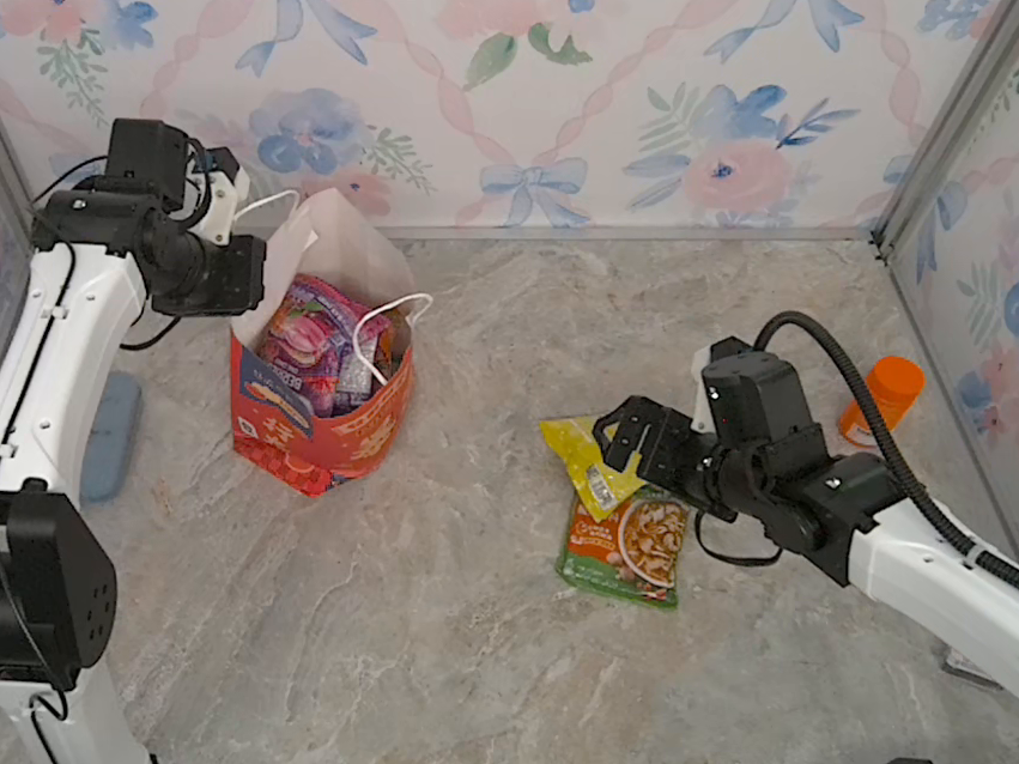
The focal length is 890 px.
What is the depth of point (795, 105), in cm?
111.8
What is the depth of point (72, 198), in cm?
61.1
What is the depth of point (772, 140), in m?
1.155
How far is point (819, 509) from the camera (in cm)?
59.0
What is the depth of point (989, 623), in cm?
50.0
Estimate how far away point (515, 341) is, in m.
1.117
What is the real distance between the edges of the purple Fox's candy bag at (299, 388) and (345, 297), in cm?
10.1
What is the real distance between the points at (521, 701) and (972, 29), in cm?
90.1
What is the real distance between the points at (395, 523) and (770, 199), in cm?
70.1
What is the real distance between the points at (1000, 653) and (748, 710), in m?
0.389
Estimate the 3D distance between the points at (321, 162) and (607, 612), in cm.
66.1
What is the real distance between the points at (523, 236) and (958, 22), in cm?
56.7
